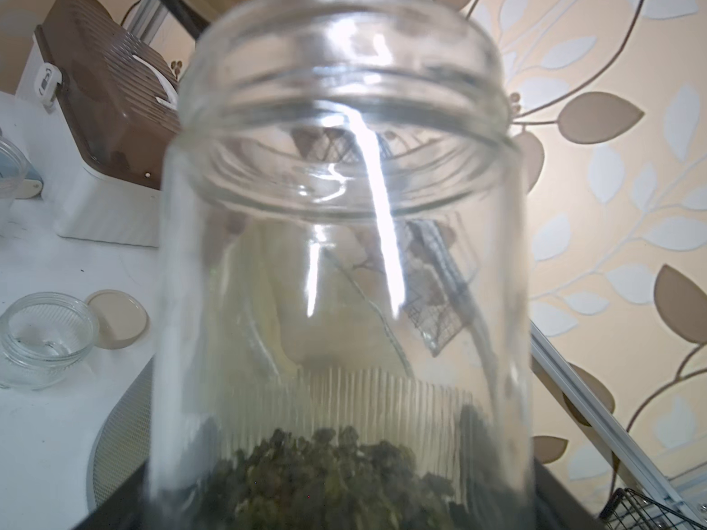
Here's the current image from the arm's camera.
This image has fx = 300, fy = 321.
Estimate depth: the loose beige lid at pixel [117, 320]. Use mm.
415 millimeters
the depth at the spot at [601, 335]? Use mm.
485 millimeters
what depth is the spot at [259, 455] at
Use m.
0.083 meters
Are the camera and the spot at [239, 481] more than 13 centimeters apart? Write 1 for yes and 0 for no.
0
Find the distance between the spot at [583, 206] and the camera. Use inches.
18.6 inches
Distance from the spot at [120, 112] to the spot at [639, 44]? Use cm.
71.8 centimeters
